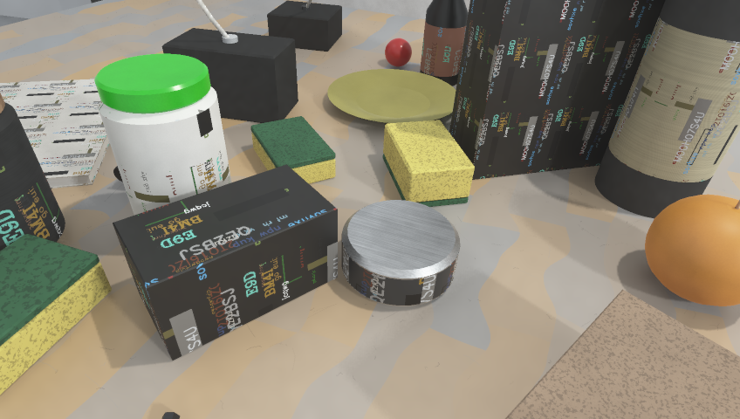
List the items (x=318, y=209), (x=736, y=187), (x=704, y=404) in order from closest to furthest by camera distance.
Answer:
1. (x=704, y=404)
2. (x=318, y=209)
3. (x=736, y=187)

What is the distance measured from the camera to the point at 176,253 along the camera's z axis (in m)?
0.262

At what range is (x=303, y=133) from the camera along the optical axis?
457 mm

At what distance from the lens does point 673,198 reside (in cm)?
40.1

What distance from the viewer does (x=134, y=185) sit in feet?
1.039

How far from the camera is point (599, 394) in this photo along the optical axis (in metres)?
0.218

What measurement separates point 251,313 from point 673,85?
355mm

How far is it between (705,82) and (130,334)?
0.438 m

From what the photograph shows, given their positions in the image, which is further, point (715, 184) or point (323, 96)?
point (323, 96)

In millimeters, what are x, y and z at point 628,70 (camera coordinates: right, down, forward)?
(234, -126, 420)

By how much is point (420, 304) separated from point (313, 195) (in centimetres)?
10.4

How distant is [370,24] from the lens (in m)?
0.862

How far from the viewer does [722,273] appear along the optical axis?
0.965ft

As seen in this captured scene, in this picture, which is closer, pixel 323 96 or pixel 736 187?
pixel 736 187

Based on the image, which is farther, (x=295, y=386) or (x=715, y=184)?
(x=715, y=184)

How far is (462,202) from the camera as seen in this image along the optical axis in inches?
16.50

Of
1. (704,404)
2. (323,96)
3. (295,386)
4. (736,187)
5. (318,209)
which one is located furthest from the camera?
(323,96)

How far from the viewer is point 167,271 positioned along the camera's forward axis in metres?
0.251

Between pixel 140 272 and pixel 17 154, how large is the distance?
14.4 cm

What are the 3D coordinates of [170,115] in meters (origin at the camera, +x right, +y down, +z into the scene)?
(-0.125, -0.059, 0.290)

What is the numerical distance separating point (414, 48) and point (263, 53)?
34.6cm

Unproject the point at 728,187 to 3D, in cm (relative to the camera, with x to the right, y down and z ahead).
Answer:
(35.6, -2.2, 46.2)
